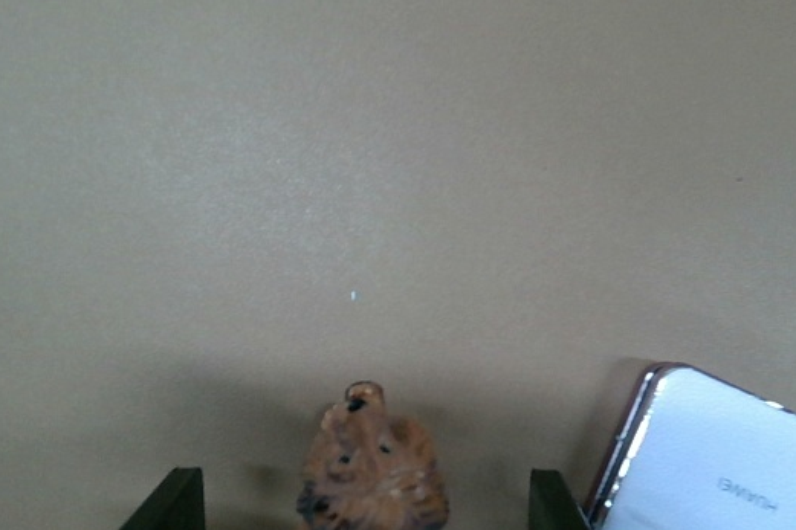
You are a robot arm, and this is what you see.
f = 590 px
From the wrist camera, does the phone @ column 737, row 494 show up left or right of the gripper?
right

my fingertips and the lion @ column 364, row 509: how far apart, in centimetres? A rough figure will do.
5 cm

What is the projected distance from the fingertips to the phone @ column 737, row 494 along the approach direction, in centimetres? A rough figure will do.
2 cm

